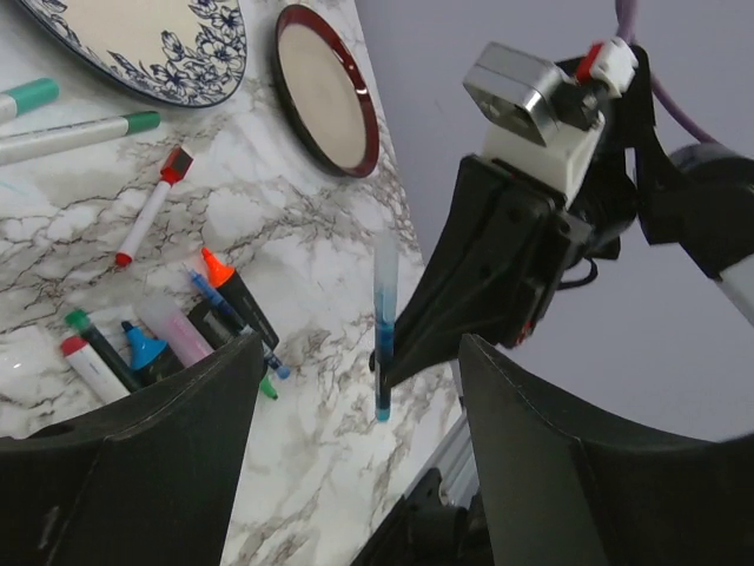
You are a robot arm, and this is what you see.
The lateral shift required before the jaws line up with the leaf-print tray seen at x=177, y=52 is 152 mm to the left.
To grasp the blue cap seen at x=145, y=348, the jaws have to slide left.
The distance separating the green cap seen at x=143, y=120 from the fingertips is 266 mm.
